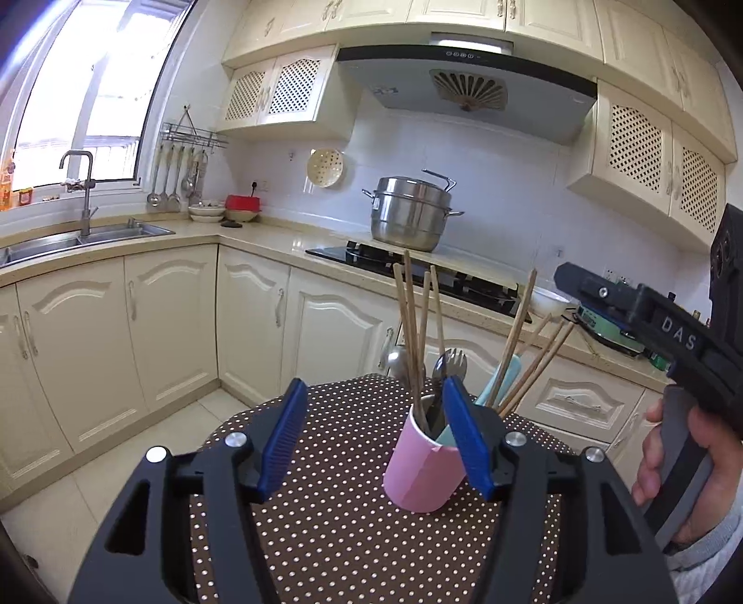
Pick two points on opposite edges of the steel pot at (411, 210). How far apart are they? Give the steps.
True size ≈ 28.2 cm
Edges: (371, 222), (448, 205)
Apparent size = sqrt((448 - 371)^2 + (222 - 205)^2) = 79 px
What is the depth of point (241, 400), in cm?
124.0
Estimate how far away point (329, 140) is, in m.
1.338
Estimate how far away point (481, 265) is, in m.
1.098
